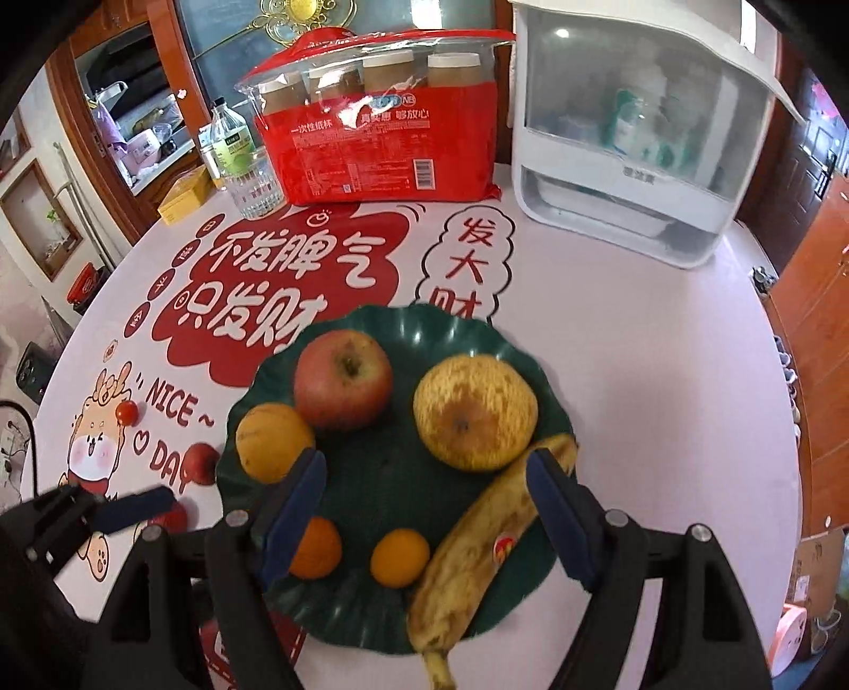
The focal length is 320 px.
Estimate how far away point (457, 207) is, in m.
0.350
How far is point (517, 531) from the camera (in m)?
0.149
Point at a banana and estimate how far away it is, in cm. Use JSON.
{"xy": [458, 576], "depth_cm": 13.6}
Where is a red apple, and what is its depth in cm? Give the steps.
Position in the image: (343, 372)
Endpoints: (343, 329), (343, 430)
Span in pixels = 430 - 329 = 101 px
True span ≈ 6.1 cm
Distance = focal length * true span / span in pixels = 320 * 6.1 / 101 = 19.3 cm
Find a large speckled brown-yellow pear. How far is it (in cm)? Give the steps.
Position in the image: (473, 406)
Endpoints: (431, 369), (517, 455)
Span in pixels = sqrt((517 - 431)^2 + (455 - 369)^2) = 122 px
True span ≈ 6.6 cm
Distance = focal length * true span / span in pixels = 320 * 6.6 / 122 = 17.3 cm
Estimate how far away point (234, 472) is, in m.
0.191
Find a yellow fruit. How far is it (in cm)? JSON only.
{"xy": [272, 434], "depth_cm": 17.0}
